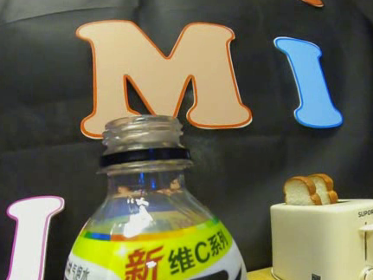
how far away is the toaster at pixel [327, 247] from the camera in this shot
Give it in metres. 0.320 m
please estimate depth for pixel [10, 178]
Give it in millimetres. 450 mm
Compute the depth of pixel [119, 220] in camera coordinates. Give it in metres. 0.072 m
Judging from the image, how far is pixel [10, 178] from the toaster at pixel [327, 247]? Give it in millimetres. 556 mm
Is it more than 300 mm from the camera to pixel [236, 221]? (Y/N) Y
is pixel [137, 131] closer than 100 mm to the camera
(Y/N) Y
